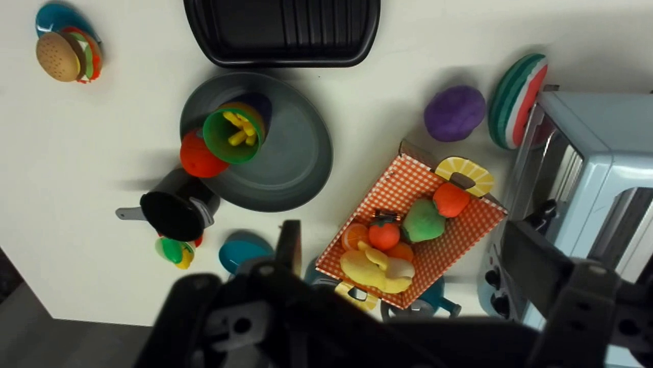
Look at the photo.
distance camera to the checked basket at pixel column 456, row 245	0.576m
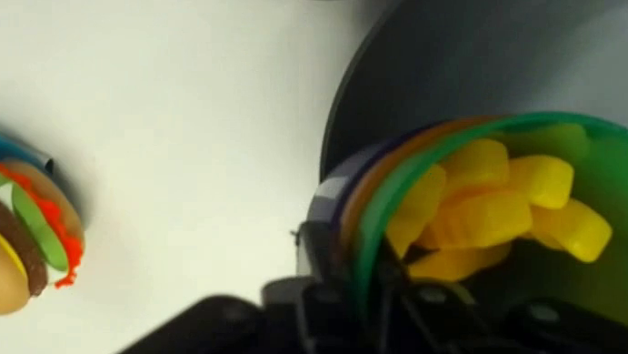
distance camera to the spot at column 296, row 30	0.272m
